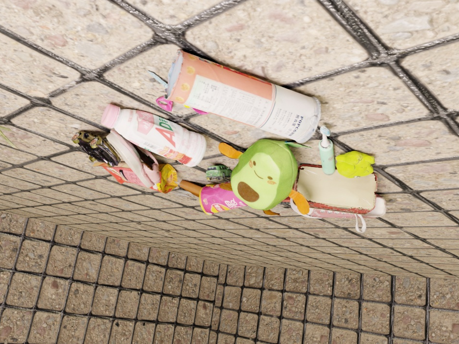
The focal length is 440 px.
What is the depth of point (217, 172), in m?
1.034
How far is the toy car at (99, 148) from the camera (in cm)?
93.1
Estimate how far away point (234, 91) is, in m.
0.588
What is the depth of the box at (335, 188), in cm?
95.0
